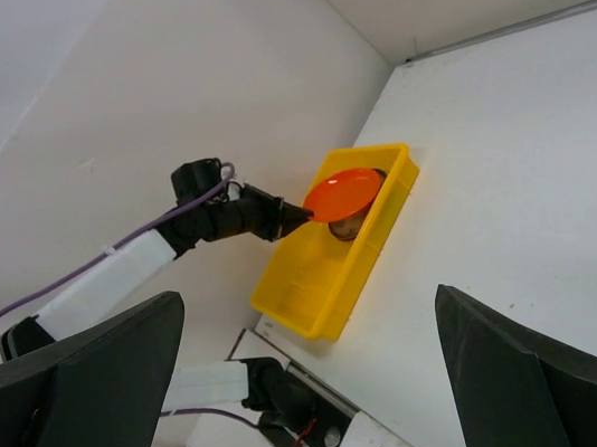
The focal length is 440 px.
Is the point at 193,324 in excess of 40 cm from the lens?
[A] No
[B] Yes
[B]

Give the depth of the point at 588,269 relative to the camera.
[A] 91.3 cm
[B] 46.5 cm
[B]

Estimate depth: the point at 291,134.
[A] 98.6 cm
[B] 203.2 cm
[A]

